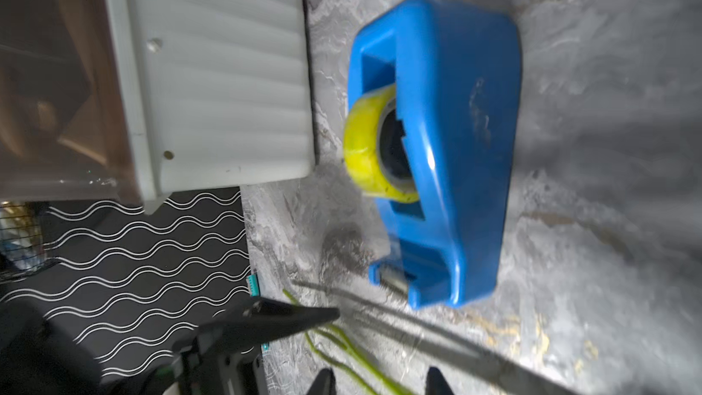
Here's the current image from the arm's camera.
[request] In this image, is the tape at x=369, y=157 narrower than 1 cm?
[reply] No.
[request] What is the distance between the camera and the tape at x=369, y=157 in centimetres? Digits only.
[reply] 10.4
